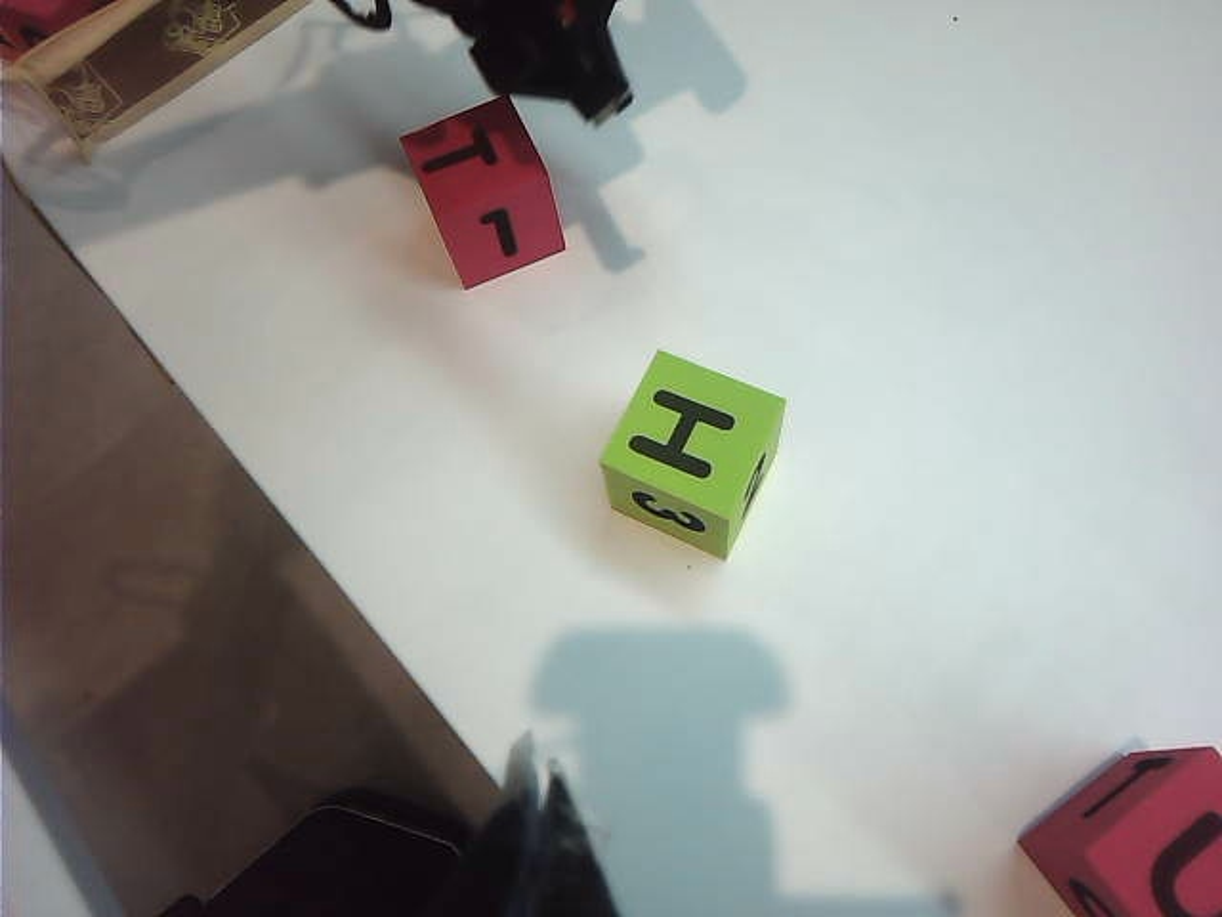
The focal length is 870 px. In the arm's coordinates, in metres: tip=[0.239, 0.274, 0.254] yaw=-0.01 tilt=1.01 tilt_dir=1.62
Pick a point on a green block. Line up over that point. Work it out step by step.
Green block: pixel (690, 453)
Where the gripper would land: (651, 857)
Offset right in the picture ≈ 0.015 m
Offset up in the picture ≈ 0.126 m
Picture right, in the arm's axes = (cos(yaw), sin(yaw)) = (cos(-0.01), sin(-0.01)) = (1.000, -0.010)
Picture up, in the arm's axes = (-sin(yaw), cos(yaw)) = (0.010, 1.000)
Move = offset right × picture right + offset up × picture up = 0.015 × (1.000, -0.010) + 0.126 × (0.010, 1.000) = (0.016, 0.126) m
Target = tip + move = (0.239, 0.274) + (0.016, 0.126) = (0.255, 0.400) m
Length of the move = √(0.016² + 0.126²) = 0.127 m
Lined up before moving (within 0.02 m)? 0.127 ≥ 0.02, so no
